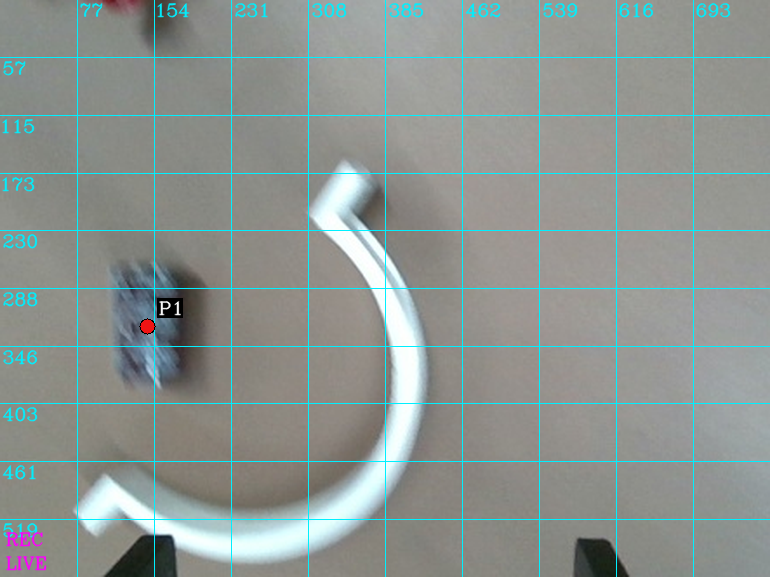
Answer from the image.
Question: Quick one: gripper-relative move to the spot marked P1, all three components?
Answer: 10.0 cm to the left; 5.0 cm up; 11.3 cm forward.

